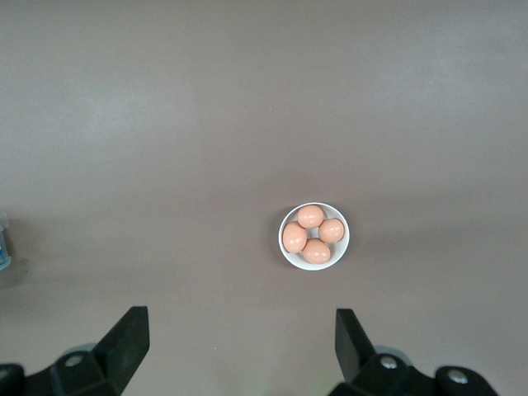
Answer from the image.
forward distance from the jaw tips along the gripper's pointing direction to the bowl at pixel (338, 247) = 14.9 inches
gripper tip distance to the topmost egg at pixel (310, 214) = 14.8 inches
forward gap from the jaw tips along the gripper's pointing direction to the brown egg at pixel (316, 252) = 14.1 inches
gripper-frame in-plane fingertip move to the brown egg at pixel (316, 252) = 3.8 inches right, 2.7 inches down
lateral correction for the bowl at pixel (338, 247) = Right
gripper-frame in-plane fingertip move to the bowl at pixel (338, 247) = 5.5 inches right, 2.7 inches down
